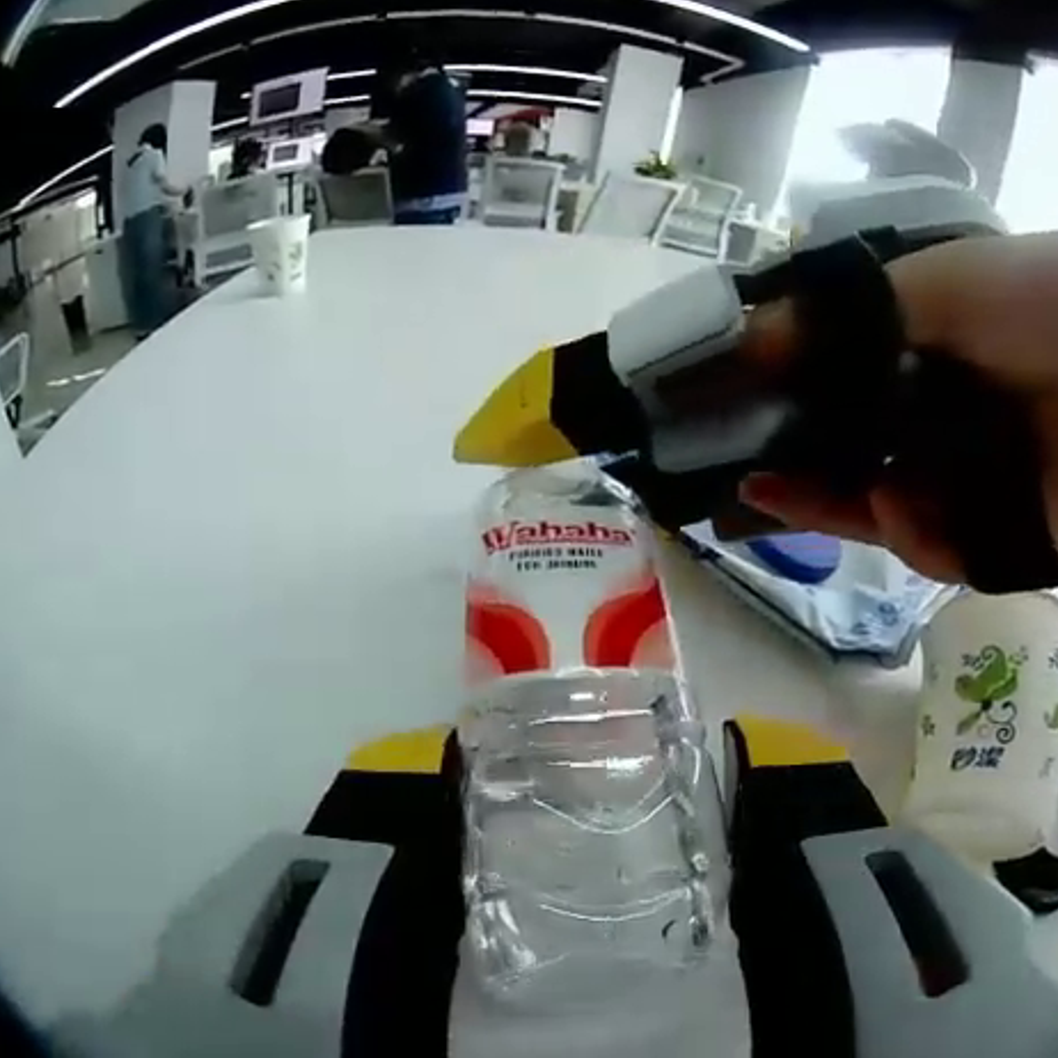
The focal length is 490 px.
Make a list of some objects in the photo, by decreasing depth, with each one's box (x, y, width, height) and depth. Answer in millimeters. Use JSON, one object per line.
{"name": "white office chair", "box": [660, 176, 82, 83], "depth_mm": 2615}
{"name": "white office chair", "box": [479, 158, 84, 71], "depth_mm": 2393}
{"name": "white office chair", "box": [577, 172, 108, 68], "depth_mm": 1661}
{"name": "white office chair", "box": [192, 172, 90, 114], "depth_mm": 1586}
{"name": "white office chair", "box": [314, 167, 80, 62], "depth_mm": 1577}
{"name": "white paper cup", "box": [247, 215, 62, 80], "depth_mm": 363}
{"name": "blue and white plastic packet", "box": [678, 522, 279, 144], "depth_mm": 184}

